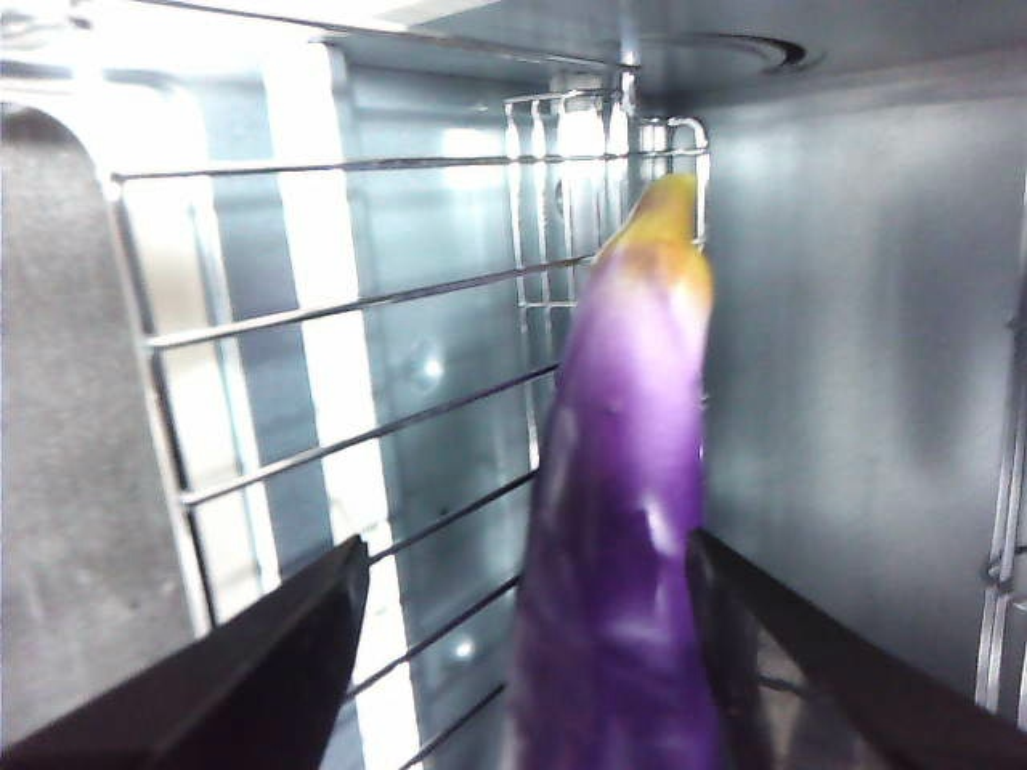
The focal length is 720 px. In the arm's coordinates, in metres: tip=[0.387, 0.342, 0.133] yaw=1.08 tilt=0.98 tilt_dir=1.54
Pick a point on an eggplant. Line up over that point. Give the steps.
Eggplant: pixel (618, 528)
Spot straight below the gripper: (253, 505)
Offset right in the image ≈ 0.012 m
Offset up in the image ≈ 0.004 m
Image right, in the arm's axes = (cos(yaw), sin(yaw)) = (cos(1.08), sin(1.08)) = (0.471, 0.882)
Image up, in the arm's axes = (-sin(yaw), cos(yaw)) = (-0.882, 0.471)
Move = offset right × image right + offset up × image up = 0.012 × (0.471, 0.882) + 0.004 × (-0.882, 0.471) = (0.002, 0.012) m
New position = tip + move = (0.387, 0.342) + (0.002, 0.012) = (0.389, 0.354) m
Distance to move = √(0.002² + 0.012²) = 0.012 m
Lined up before the move (within 0.02 m)? 0.012 < 0.02, so yes
